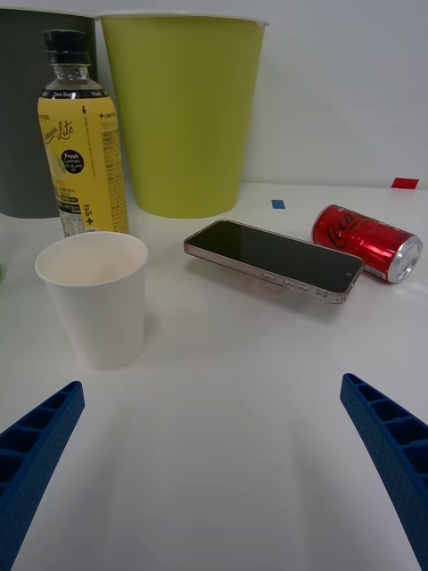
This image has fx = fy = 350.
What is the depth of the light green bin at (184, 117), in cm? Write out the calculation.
Physical size ≈ 22.6 cm
Opposite edges: (183, 15), (183, 218)
Apparent size = 218 − 15 = 203 px
Depth = focal length × physical size ÷ apparent size = 350 × 22.6 ÷ 203 = 39.0 cm
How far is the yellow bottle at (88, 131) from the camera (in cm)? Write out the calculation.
Physical size ≈ 6.1 cm
Opposite edges: (43, 138), (117, 128)
Apparent size = √((117 − 43)² + (138 − 128)²) = 75 px
Depth = focal length × physical size ÷ apparent size = 350 × 6.1 ÷ 75 = 28.5 cm
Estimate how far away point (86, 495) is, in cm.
18.5
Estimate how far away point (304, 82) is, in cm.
53.8
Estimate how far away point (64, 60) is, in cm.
26.3
